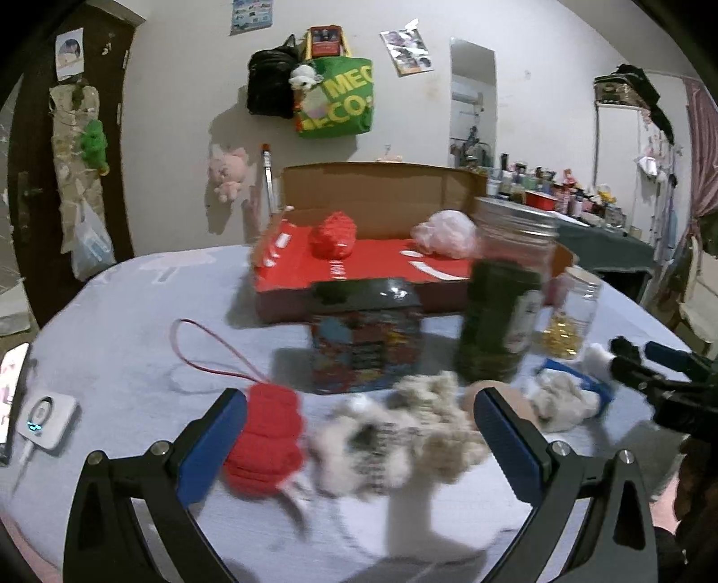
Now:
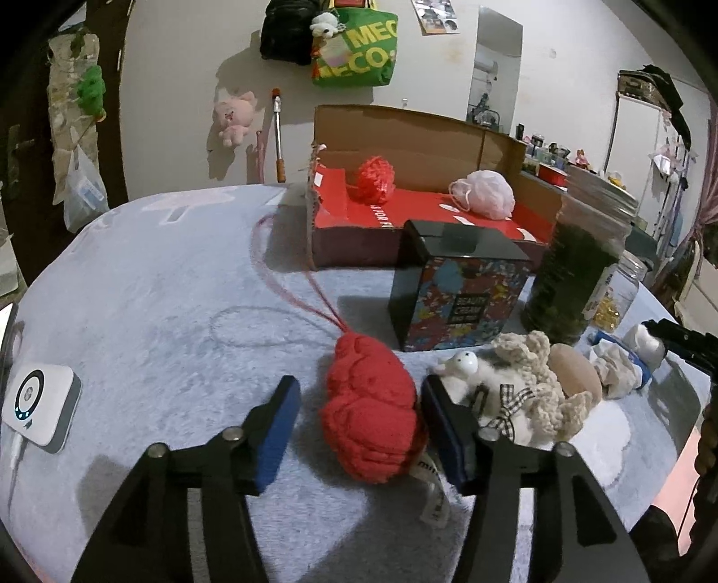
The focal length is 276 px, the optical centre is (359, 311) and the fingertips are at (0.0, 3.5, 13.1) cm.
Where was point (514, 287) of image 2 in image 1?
[410, 332]
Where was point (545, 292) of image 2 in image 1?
[466, 329]
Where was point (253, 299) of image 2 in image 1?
[211, 351]
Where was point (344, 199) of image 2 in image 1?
[300, 258]
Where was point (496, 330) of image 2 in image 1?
[409, 372]
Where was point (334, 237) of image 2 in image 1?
[270, 298]
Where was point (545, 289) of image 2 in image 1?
[465, 327]
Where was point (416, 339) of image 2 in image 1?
[327, 384]
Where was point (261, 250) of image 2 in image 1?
[225, 309]
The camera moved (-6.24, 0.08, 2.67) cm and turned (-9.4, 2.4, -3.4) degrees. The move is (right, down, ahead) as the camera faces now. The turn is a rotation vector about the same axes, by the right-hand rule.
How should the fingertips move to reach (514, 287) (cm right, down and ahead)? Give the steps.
Same point in image 1: (410, 332)
Lens distortion: too large to triangulate
Depth: about 13.6 cm
Right of the camera: about 8.7 cm
Down from the camera: about -1.3 cm
Offset = (right, down, depth) - fingertips = (8.7, -1.3, 13.6) - (0.0, 3.5, 13.1) = (8.7, -4.8, 0.5) cm
Would closing now pinch that exact spot? no
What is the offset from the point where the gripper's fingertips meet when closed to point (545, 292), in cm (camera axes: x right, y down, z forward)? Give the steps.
Same point in image 1: (466, 329)
Lens distortion: too large to triangulate
Depth: about 16.1 cm
Right of the camera: about 13.0 cm
Down from the camera: about -1.3 cm
Offset = (right, down, depth) - fingertips = (13.0, -1.3, 16.1) - (0.0, 3.5, 13.1) = (13.0, -4.8, 3.0) cm
Would closing now pinch that exact spot? no
